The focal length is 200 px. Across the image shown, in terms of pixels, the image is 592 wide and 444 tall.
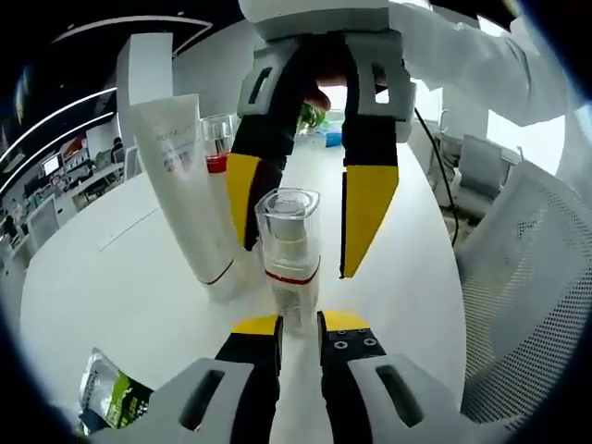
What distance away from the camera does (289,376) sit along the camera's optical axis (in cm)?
11.8

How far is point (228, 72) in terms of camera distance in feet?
6.997

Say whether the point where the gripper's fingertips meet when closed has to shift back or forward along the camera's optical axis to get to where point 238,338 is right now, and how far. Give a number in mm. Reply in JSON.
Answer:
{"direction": "back", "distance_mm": 50}

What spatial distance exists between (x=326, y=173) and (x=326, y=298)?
0.360 metres

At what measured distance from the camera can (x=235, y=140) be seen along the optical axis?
3.56 inches

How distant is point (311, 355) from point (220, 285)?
104mm

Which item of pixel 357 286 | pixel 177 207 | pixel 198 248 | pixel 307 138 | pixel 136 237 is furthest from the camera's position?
pixel 307 138

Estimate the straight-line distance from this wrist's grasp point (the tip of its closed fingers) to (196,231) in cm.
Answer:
8.8

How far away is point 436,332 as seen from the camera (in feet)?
0.432

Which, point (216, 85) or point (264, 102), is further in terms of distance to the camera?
point (216, 85)

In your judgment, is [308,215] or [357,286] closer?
[308,215]

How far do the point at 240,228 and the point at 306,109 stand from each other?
888 millimetres

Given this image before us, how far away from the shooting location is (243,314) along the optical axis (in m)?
0.168

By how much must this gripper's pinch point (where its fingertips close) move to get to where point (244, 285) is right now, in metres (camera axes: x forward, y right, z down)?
(0.075, -0.057, 0.017)

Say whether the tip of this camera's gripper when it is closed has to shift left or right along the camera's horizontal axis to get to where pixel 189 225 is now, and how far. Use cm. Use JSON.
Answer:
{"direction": "left", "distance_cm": 7.8}

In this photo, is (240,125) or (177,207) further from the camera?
(177,207)

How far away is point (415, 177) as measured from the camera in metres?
0.467

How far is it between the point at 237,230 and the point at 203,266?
0.257ft

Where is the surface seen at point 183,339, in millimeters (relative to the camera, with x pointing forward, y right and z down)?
(137, -110, 111)

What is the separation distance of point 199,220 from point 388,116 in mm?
138

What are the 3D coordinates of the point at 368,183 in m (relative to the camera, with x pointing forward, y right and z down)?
(0.070, 0.026, -0.015)

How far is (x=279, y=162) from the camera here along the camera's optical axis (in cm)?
9.8

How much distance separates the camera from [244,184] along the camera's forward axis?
9.0 cm

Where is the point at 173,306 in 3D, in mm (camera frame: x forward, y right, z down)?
(168, -138, 92)

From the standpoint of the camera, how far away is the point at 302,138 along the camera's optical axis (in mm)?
900

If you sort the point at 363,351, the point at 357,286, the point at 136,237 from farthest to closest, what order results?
the point at 136,237 → the point at 357,286 → the point at 363,351

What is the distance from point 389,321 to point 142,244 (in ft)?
1.229
